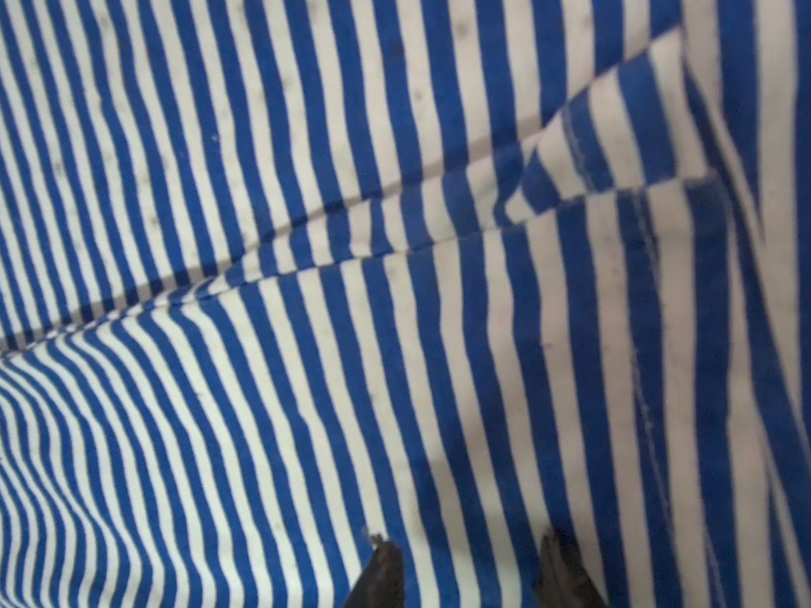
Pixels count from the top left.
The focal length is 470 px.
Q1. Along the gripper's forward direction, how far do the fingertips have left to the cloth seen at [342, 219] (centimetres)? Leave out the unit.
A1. 3.0

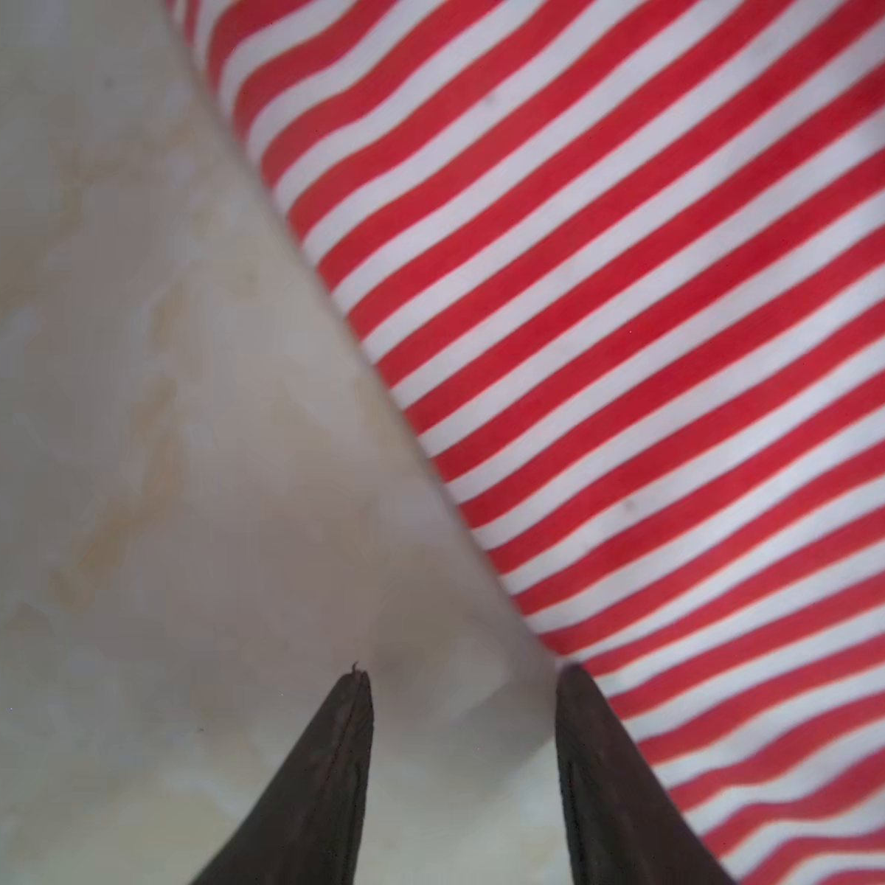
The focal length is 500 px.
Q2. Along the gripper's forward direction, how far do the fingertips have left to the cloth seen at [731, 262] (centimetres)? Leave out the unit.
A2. 1.8

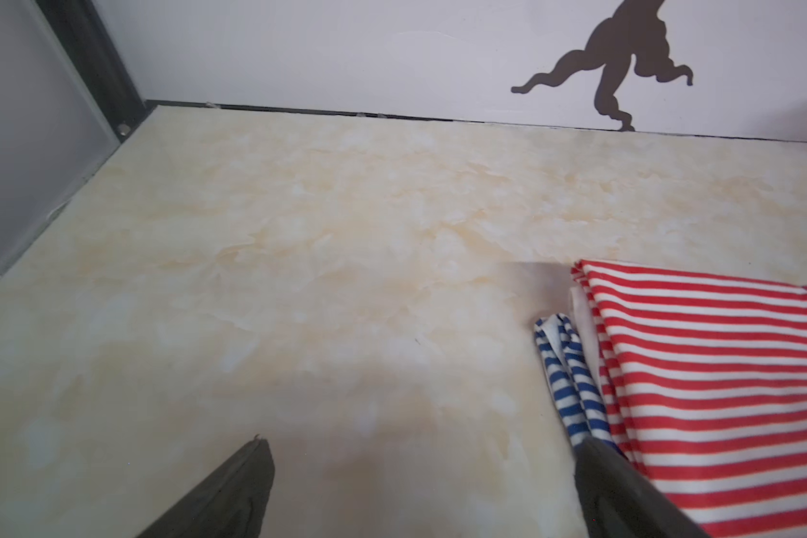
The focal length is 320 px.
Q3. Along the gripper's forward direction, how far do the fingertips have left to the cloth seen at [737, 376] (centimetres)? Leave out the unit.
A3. 7.1

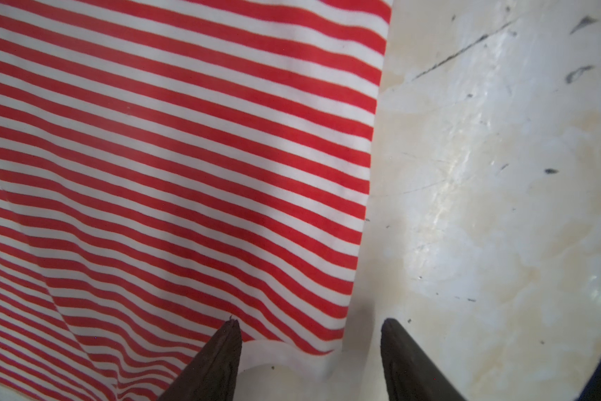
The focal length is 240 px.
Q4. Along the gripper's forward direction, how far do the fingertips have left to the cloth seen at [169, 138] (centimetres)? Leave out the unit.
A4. 4.9

